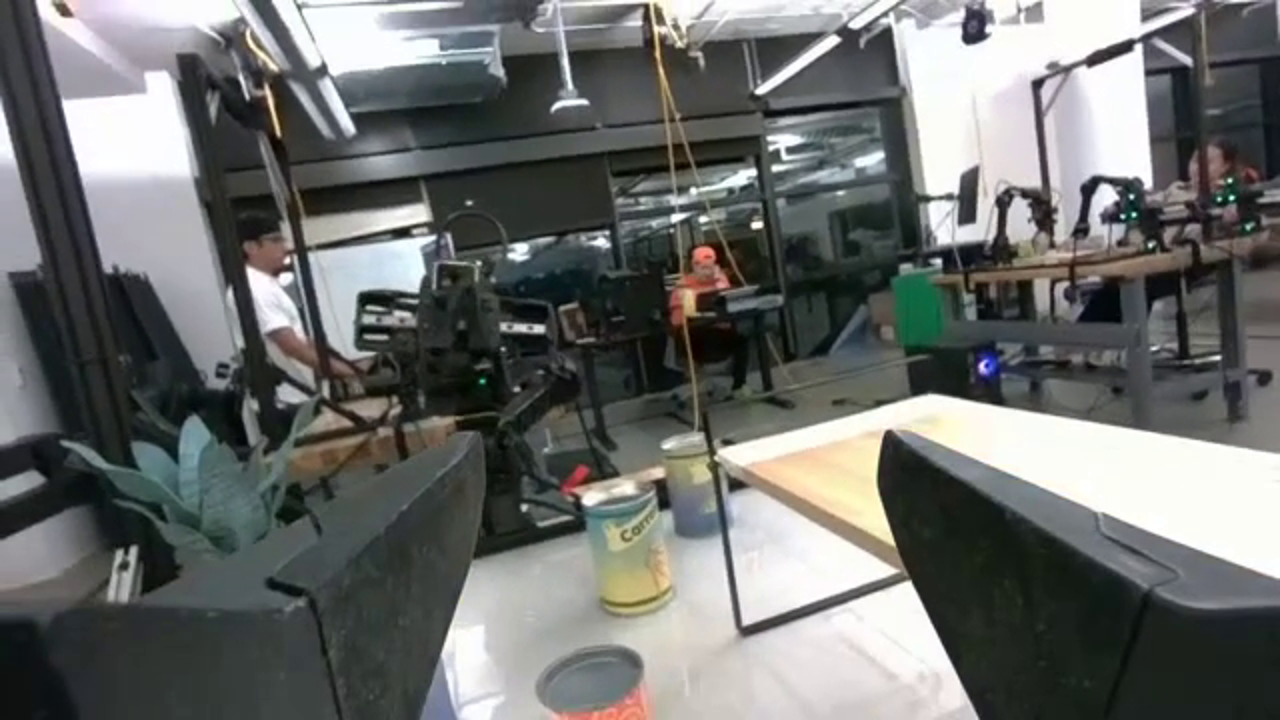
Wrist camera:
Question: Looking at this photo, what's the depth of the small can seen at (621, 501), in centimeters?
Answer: 56.0 cm

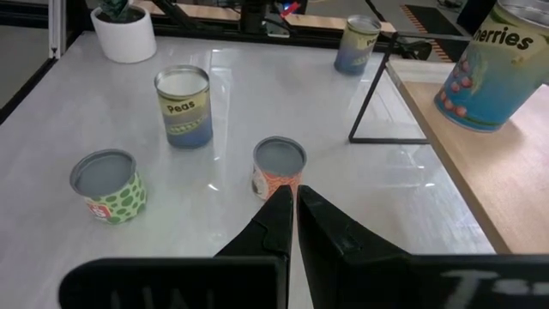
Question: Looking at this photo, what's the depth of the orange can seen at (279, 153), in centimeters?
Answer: 34.3 cm

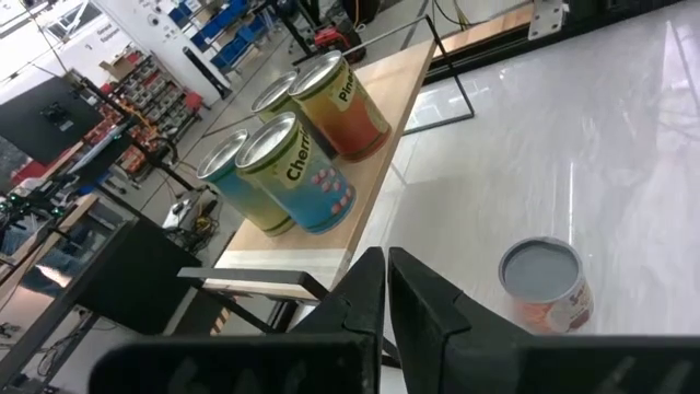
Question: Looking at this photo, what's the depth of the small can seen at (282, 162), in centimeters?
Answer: 28.8 cm

